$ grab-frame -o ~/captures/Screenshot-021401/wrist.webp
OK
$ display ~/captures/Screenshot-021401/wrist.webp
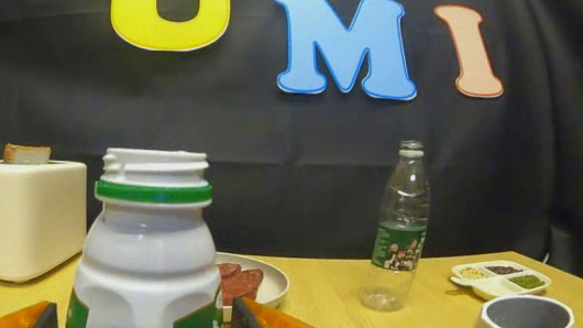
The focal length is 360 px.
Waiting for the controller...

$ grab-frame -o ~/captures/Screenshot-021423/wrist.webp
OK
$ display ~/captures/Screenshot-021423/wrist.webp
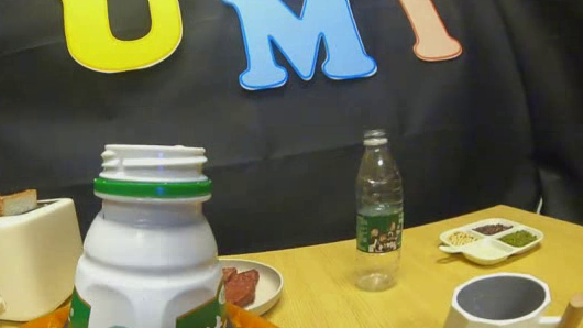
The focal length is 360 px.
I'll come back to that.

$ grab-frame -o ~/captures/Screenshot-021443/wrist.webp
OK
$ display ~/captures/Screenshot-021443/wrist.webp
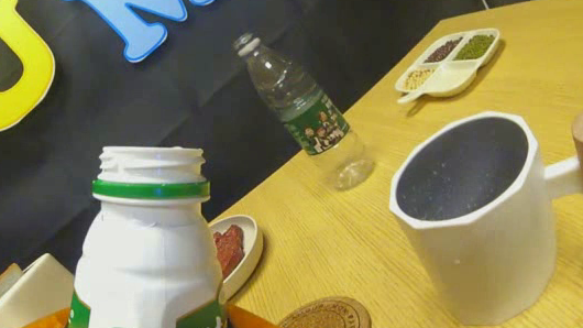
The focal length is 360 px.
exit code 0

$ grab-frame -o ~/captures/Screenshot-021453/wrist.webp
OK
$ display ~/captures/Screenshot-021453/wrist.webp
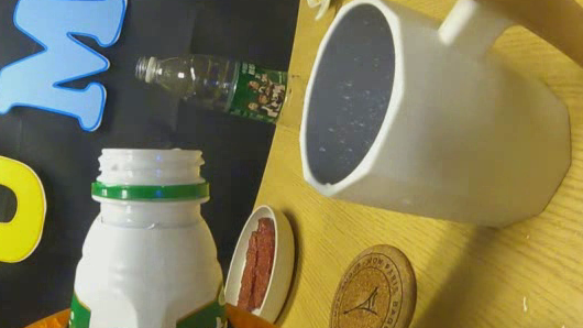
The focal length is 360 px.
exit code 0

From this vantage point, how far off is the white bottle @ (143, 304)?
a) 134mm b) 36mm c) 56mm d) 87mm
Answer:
d
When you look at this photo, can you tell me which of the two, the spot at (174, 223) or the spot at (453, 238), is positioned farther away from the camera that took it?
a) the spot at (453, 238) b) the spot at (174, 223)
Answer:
a
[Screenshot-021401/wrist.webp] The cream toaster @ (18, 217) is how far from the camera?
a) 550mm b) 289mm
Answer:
b
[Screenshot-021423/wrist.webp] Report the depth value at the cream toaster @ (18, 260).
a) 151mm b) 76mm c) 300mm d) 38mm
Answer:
c
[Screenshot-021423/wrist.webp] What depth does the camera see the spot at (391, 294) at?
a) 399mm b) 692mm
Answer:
a
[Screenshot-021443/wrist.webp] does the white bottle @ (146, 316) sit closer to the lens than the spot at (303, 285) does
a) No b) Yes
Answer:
b
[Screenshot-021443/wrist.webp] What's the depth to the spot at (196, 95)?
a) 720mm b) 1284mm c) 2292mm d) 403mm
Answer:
a
